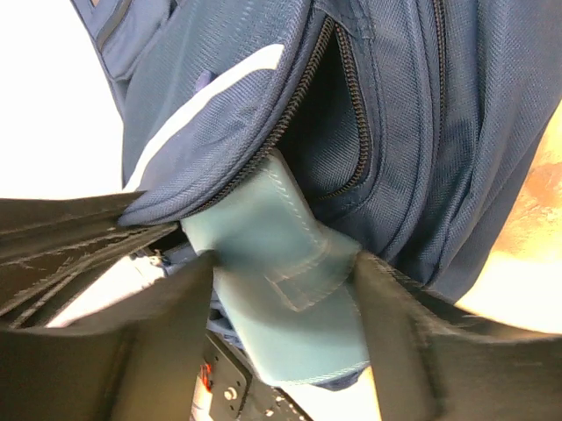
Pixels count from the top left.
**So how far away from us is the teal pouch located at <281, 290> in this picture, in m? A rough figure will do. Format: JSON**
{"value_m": 0.14}

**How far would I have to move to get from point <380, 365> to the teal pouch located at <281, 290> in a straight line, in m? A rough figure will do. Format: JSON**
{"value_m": 0.05}

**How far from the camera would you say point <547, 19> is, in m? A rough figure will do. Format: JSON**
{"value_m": 0.13}

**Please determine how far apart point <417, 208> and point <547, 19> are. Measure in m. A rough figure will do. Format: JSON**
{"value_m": 0.08}

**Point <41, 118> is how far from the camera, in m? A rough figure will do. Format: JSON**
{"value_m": 0.46}

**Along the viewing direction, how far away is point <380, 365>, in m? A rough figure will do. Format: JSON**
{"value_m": 0.11}

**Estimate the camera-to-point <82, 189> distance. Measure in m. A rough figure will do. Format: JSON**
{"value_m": 0.54}

